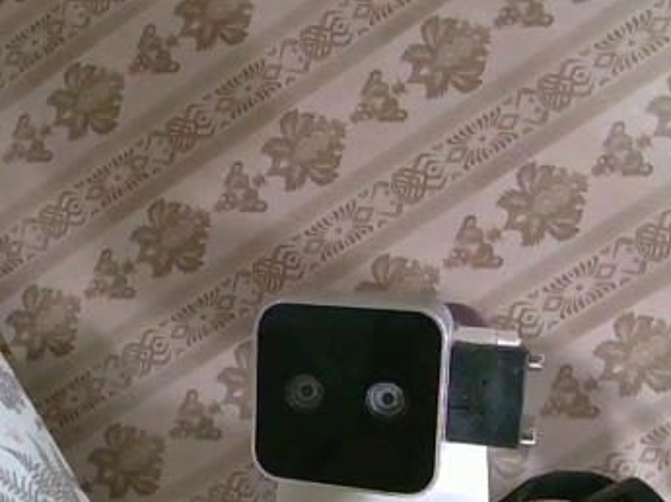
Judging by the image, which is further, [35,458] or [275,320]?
[35,458]

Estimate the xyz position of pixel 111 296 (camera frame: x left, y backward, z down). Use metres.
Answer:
(0.193, -0.636, 0.039)

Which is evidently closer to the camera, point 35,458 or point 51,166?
point 35,458

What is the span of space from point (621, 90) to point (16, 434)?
1.753 feet

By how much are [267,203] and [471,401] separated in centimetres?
47.9

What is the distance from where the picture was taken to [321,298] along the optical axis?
0.555 ft

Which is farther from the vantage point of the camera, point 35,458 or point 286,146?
point 286,146

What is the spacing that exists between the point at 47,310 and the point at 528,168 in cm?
41.9

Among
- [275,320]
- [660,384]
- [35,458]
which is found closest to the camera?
[275,320]

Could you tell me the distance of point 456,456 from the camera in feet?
0.571

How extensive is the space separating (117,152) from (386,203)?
232 millimetres

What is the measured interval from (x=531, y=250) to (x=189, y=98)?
0.308m

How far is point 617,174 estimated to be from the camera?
0.626 metres

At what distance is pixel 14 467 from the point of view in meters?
0.498

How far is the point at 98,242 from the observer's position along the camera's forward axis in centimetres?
63.9

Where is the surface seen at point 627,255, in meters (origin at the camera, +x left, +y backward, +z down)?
(-0.228, -0.623, 0.005)

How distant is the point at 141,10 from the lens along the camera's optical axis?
648 millimetres

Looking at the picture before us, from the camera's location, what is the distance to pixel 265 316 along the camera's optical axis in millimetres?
167

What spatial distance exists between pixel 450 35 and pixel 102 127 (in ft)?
0.982

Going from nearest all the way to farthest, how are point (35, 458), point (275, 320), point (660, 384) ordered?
point (275, 320) < point (35, 458) < point (660, 384)

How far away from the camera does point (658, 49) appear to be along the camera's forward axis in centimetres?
63.0

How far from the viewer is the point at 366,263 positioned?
63.0 cm

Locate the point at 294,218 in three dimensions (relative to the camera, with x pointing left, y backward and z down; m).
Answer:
(0.035, -0.633, -0.026)
